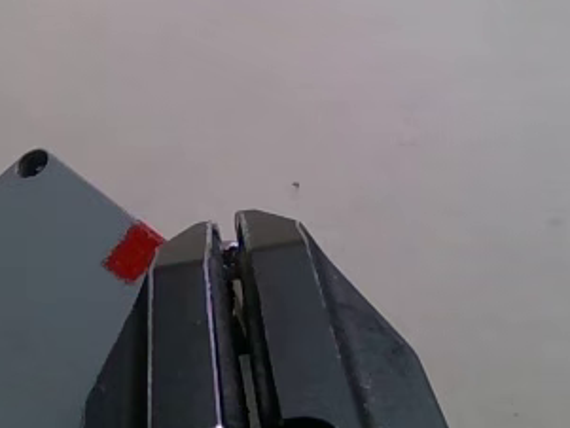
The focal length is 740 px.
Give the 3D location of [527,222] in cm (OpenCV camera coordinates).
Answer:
(5.6, 0.2, 18.2)

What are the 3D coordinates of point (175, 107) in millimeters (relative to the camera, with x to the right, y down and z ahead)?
(-34, -33, 227)

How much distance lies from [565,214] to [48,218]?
11.9 cm

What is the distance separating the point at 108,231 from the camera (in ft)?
0.421

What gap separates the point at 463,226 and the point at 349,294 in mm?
112

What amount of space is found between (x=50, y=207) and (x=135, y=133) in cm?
9.3

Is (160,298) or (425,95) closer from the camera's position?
(160,298)

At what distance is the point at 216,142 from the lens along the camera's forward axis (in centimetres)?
21.4

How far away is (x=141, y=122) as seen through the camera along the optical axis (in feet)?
0.740

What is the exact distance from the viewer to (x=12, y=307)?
0.122 meters

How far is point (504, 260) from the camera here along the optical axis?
17.6cm

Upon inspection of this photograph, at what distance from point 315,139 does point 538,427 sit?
0.308 feet

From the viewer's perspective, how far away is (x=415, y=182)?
0.638 ft

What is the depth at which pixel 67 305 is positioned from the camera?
0.120 metres

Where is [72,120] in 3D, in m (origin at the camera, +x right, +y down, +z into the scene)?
(-0.068, -0.030, 0.232)

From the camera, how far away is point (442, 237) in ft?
0.599

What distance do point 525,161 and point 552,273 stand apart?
34mm

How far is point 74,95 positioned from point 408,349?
194 mm

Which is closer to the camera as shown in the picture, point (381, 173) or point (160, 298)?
point (160, 298)

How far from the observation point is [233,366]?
0.070 metres
